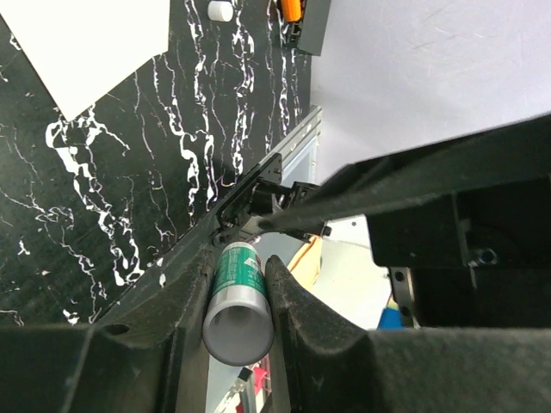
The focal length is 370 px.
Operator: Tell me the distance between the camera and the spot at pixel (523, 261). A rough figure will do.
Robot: 17cm
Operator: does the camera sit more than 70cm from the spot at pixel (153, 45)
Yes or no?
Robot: no
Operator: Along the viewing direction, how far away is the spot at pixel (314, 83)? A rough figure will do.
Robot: 78cm
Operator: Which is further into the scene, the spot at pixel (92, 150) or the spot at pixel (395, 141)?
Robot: the spot at pixel (395, 141)
